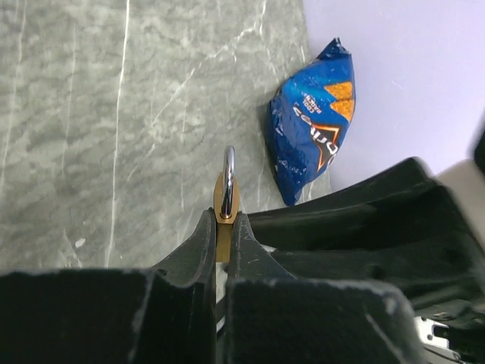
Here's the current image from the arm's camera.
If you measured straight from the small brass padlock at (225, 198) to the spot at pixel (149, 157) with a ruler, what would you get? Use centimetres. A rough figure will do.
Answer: 17 centimetres
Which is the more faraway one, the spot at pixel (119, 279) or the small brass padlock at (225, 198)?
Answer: the small brass padlock at (225, 198)
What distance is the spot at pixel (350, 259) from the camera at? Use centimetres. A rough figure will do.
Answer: 15 centimetres
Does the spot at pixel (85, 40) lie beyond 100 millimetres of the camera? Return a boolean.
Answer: true
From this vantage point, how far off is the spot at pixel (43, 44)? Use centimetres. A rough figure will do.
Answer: 21 centimetres
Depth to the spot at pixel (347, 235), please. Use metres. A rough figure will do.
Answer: 0.18 metres
